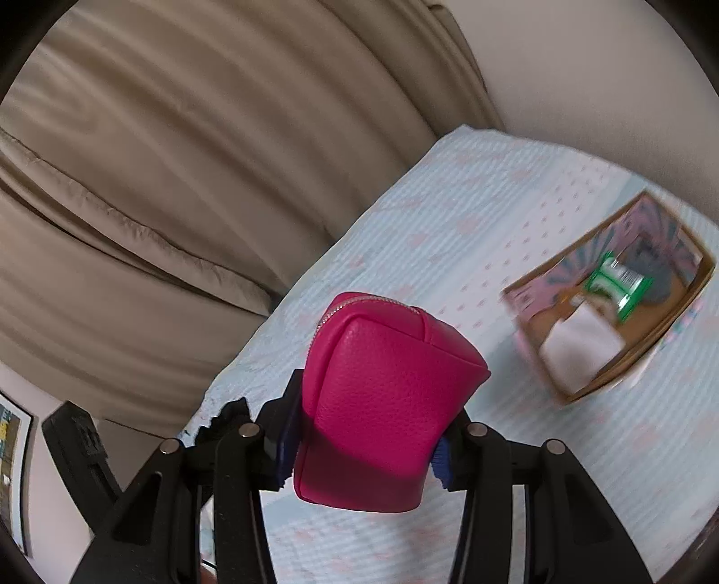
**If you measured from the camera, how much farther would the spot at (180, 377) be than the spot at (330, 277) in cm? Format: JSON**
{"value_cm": 20.6}

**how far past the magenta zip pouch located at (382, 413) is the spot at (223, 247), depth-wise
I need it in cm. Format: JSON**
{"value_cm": 72.4}

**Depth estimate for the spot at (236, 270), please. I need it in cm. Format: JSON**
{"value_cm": 84.9}

